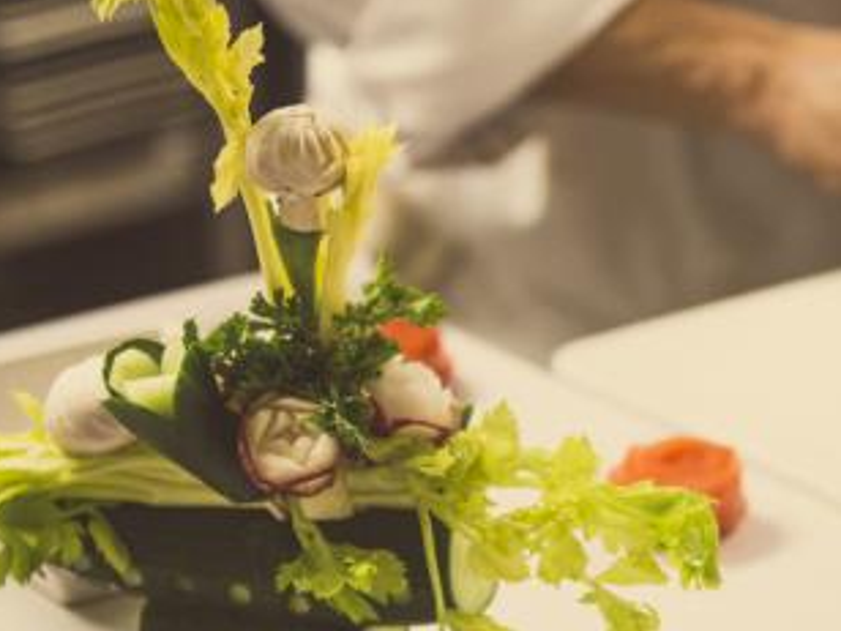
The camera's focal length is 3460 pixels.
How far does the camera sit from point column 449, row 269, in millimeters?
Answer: Its depth is about 2007 millimeters.
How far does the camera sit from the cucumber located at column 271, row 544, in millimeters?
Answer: Its depth is about 1247 millimeters.
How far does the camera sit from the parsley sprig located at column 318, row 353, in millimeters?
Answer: Its depth is about 1210 millimeters.
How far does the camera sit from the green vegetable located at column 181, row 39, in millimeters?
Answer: Its depth is about 1204 millimeters.
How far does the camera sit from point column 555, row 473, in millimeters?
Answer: Its depth is about 1217 millimeters.
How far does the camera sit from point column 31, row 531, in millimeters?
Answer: Its depth is about 1245 millimeters.
